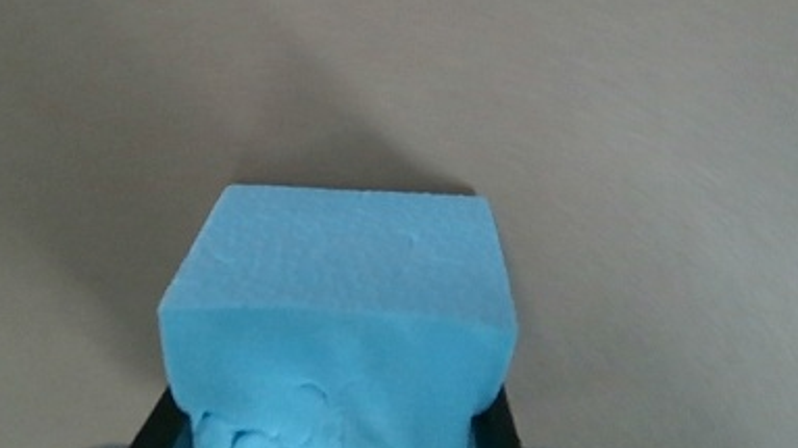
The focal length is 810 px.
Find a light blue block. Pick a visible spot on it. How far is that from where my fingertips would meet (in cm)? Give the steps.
Where the fingertips would meet: pixel (337, 439), depth ≈ 16.4 cm
Light blue block: pixel (336, 324), depth ≈ 12.6 cm
Forward = object depth - fingertip depth = 12.6 - 16.4 = -3.8 cm
Right of the fingertips ≈ 0.2 cm
Down from the fingertips ≈ -3.3 cm
Straight-line distance = √(forward² + right² + down²) = √((-3.8)² + 0.2² + (-3.3)²) = 5.0 cm
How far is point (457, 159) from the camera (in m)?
0.186
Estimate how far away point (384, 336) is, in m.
0.126
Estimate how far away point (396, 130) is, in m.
0.185
